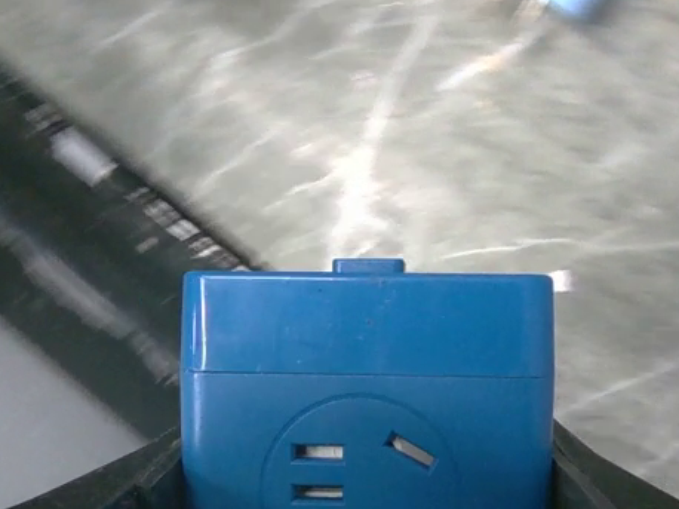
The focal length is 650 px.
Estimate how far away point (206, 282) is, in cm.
9.9
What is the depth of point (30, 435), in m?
0.37
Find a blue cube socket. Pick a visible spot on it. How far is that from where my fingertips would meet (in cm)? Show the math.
Where the fingertips would meet: at (378, 409), depth: about 14.9 cm
Blue cube socket: at (366, 371), depth: about 9.5 cm
Ahead = object depth - fingertip depth = 9.5 - 14.9 = -5.4 cm
Right of the fingertips: about 0.0 cm
Down from the fingertips: about -1.2 cm
Total distance = sqrt(ahead^2 + right^2 + down^2) = sqrt((-5.4)^2 + 0.0^2 + (-1.2)^2) = 5.5 cm
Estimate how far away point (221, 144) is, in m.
0.27
